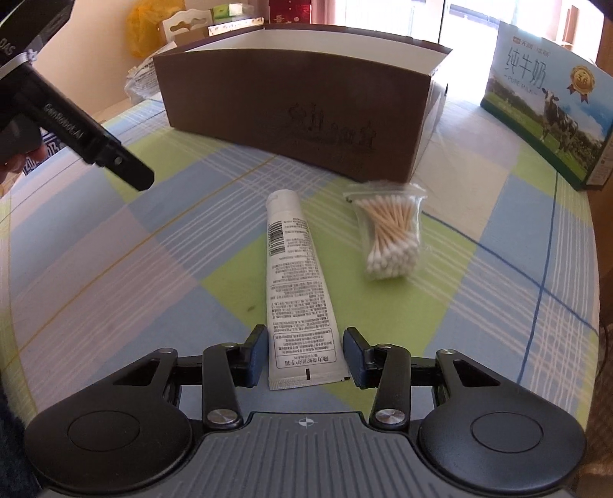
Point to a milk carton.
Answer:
(548, 111)

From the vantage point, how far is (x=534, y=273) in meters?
0.192

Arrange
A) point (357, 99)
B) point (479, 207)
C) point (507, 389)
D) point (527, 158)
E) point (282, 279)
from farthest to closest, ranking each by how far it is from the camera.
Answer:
point (527, 158), point (479, 207), point (357, 99), point (282, 279), point (507, 389)

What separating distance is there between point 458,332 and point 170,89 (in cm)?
40.1

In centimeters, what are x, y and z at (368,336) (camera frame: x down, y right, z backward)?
(4.4, 3.8, -16.8)

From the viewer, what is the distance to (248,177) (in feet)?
0.874

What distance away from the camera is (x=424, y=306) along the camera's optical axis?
7.08 inches

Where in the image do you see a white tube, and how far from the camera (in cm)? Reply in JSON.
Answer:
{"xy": [295, 276], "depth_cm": 15.1}

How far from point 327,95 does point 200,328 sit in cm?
20.1

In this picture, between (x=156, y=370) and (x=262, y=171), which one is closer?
(x=156, y=370)

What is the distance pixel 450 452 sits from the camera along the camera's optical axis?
43mm

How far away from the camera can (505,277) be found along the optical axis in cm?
19.1

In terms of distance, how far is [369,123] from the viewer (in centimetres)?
20.8

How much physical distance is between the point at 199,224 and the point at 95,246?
0.107 m

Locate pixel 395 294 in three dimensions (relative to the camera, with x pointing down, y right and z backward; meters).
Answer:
(0.020, 0.060, -0.186)

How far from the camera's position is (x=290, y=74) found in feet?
0.672

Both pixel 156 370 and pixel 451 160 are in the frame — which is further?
pixel 451 160

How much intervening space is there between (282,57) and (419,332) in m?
0.237

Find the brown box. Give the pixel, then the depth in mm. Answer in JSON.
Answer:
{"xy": [287, 107], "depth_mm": 235}

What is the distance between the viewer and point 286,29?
36.8 cm
